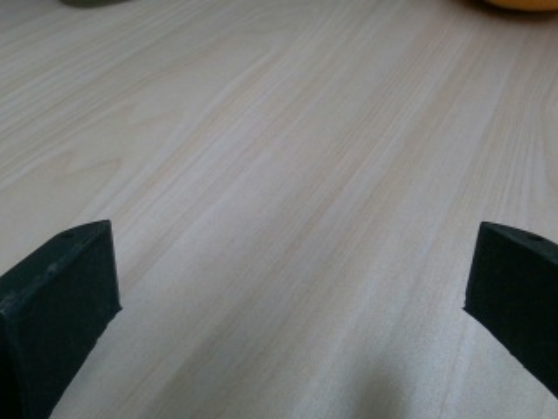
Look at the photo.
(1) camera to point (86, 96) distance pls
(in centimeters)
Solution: 18.8 centimeters.
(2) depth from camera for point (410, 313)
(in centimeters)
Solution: 13.3 centimeters.
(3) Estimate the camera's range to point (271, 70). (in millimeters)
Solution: 210 millimeters.
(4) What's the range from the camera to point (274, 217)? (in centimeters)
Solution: 15.2 centimeters.
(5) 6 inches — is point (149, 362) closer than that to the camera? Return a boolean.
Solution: True
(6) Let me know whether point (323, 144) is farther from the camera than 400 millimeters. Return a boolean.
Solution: False
